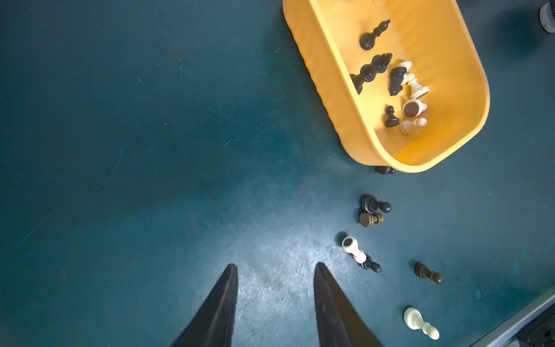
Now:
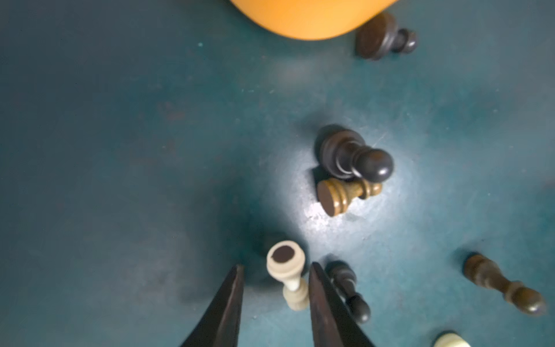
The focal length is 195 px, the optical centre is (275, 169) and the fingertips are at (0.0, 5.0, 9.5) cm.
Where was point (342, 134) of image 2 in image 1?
[371, 196]
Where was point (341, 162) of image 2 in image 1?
[371, 206]
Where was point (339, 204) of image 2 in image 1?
[370, 222]
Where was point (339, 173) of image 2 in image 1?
[370, 211]
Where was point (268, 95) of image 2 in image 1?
[346, 177]
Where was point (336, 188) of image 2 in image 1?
[369, 216]
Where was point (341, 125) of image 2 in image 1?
[370, 193]
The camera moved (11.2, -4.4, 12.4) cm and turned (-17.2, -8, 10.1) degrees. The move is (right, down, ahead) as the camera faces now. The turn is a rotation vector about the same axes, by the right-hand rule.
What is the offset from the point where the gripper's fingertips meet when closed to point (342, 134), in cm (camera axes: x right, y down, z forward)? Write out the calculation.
Same point in image 1: (371, 196)
Lens distortion: small
Without the rotation = (371, 196) rotated by (17.2, 8, -10.1) degrees = (408, 115)
Disparity in x = 408 - 342 = 66 px
Pixels from centre = 408 - 275 = 133 px
Depth = (focal length * move right - pixels from centre * move ahead) / disparity = (195 * 11.2 - 133 * 12.4) / 66 = (2184 - 1649.2) / 66 = 534.8 / 66 = 8.1 cm
Right of the camera = (x - centre x) * depth / focal length = (342 - 275) * 8.1 / 195 = 2.8 cm
Down from the camera = (y - centre y) * depth / focal length = (134 - 169) * 8.1 / 195 = -1.5 cm
From the fingertips = (right, down, depth) - fingertips = (2.8, -1.5, 8.1) - (0.0, 5.0, 9.5) = (2.8, -6.5, -1.4) cm
If I closed now, would that point be between the fingertips? no
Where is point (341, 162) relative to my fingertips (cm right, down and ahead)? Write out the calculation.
Same point in image 1: (371, 206)
Lens distortion: small
Without the rotation = (371, 206) rotated by (17.2, 8, -10.1) degrees = (408, 126)
Disparity in x = 408 - 341 = 67 px
Pixels from centre = 408 - 275 = 133 px
Depth = (focal length * move right - pixels from centre * move ahead) / disparity = (195 * 11.2 - 133 * 12.4) / 67 = (2184 - 1649.2) / 67 = 534.8 / 67 = 8.0 cm
Right of the camera = (x - centre x) * depth / focal length = (341 - 275) * 8.0 / 195 = 2.7 cm
Down from the camera = (y - centre y) * depth / focal length = (162 - 169) * 8.0 / 195 = -0.3 cm
From the fingertips = (right, down, depth) - fingertips = (2.7, -0.3, 8.0) - (0.0, 5.0, 9.5) = (2.7, -5.3, -1.5) cm
If I closed now, would that point be between the fingertips? no
